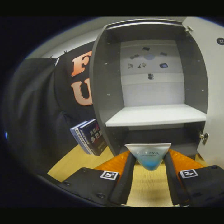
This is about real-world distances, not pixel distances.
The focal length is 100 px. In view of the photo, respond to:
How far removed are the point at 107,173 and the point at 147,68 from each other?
2.110ft

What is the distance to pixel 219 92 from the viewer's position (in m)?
0.155

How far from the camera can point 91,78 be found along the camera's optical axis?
303 millimetres

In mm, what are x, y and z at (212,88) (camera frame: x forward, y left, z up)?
(188, -289, 92)

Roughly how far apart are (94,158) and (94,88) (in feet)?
1.661

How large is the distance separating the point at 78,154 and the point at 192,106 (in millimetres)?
805

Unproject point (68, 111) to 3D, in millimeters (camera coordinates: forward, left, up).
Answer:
(1101, 514, 7)

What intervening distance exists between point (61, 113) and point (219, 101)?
1.312 metres

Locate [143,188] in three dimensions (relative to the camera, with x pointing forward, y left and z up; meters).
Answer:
(0.282, -0.087, -0.351)

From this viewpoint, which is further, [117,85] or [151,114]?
[117,85]

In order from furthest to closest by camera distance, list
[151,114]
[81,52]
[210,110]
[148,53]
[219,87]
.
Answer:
[81,52]
[148,53]
[151,114]
[210,110]
[219,87]

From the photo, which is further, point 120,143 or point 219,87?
point 120,143

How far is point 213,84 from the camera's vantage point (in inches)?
6.94

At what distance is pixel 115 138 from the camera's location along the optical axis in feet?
1.445

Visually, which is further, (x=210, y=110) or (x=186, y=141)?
(x=186, y=141)

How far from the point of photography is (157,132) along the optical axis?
0.556 metres

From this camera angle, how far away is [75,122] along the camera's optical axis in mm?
1112

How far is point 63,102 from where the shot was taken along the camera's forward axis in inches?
42.85

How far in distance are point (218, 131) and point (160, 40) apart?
0.684m

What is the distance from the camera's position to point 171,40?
1.393 ft

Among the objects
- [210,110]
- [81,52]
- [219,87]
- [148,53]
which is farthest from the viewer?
[81,52]

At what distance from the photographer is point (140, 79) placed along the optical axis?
23.18 inches

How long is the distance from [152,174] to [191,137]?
0.302 meters
